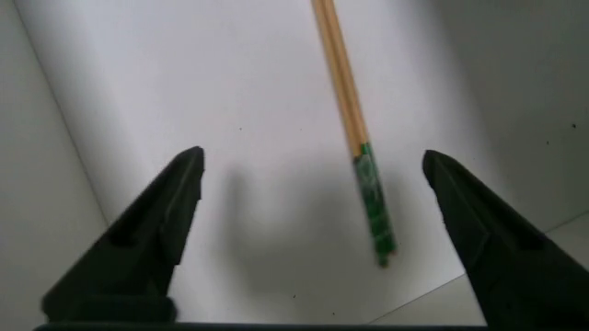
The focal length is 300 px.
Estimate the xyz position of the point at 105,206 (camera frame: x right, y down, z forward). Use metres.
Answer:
(-0.110, 0.025, 0.176)

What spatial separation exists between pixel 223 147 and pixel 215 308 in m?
0.096

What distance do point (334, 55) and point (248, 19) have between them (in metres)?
0.058

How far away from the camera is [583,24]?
20.9 centimetres

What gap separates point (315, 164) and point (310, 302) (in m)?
0.086

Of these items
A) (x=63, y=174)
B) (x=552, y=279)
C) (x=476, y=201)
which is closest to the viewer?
(x=552, y=279)

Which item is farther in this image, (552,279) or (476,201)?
(476,201)

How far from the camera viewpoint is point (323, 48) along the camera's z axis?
19.3 cm

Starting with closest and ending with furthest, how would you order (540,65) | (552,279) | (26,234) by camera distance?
(552,279) < (26,234) < (540,65)

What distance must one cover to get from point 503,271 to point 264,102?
5.76 inches

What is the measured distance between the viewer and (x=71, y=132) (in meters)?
0.177

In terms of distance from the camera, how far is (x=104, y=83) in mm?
175

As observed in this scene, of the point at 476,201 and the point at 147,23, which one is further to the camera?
the point at 147,23

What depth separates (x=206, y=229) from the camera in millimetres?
178

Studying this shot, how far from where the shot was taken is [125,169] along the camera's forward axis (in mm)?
176

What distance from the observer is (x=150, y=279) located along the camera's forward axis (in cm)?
7.8

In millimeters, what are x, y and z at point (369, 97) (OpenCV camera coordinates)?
(50, -44, 194)

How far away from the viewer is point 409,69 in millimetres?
198

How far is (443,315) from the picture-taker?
0.186 meters

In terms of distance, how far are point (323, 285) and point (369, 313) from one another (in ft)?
0.113

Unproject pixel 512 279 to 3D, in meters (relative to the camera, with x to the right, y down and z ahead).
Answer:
(0.056, 0.029, 0.076)

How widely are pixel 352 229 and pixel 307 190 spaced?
37 mm

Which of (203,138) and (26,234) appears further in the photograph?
(203,138)
